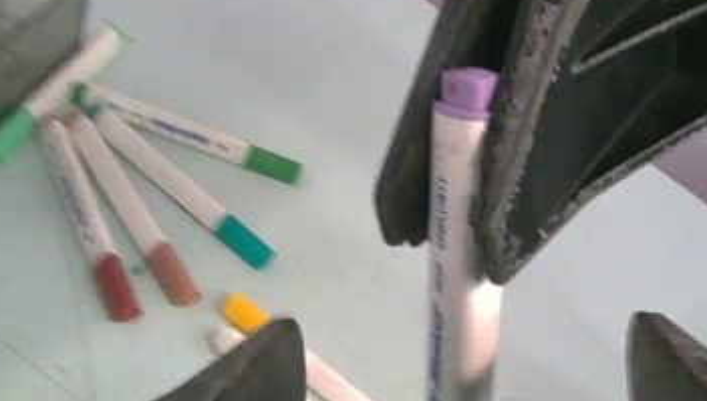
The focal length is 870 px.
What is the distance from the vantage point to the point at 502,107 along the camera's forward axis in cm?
13.6

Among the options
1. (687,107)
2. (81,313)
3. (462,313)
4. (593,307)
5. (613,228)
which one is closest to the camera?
(462,313)

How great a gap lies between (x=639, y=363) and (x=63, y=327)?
29.8 centimetres

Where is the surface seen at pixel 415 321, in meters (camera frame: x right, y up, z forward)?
(0.033, -0.062, 0.441)

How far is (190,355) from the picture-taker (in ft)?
1.26

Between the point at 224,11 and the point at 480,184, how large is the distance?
0.47 m

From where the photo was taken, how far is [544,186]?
143 millimetres

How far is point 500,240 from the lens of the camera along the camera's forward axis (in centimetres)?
13.7

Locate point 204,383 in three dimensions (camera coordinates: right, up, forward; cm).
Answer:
(-1.8, -2.3, 11.3)

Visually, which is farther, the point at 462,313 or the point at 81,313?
the point at 81,313

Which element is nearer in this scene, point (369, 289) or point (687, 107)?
point (687, 107)

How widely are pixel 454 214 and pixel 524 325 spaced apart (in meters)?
0.34

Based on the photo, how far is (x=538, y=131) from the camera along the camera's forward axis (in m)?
0.14

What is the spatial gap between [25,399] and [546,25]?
0.929 ft

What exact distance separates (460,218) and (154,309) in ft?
0.92

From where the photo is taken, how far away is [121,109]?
1.542ft

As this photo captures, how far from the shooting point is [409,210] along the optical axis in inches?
5.68

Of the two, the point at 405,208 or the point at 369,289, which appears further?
the point at 369,289

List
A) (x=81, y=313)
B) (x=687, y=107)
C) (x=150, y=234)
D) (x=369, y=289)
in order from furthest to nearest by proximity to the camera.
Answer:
(x=369, y=289) > (x=150, y=234) > (x=81, y=313) > (x=687, y=107)

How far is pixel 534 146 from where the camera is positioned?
0.14 metres

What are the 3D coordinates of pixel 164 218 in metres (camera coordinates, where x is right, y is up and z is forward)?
(-0.090, -0.009, 0.437)

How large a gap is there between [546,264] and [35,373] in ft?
0.93

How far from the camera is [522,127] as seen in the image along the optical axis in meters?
0.14
